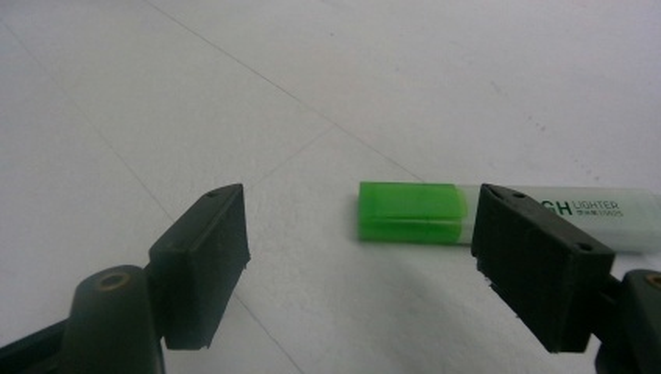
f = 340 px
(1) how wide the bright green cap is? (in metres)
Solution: 0.023 meters
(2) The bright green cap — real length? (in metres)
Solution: 0.042 meters
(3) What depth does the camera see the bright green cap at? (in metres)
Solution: 0.136 meters
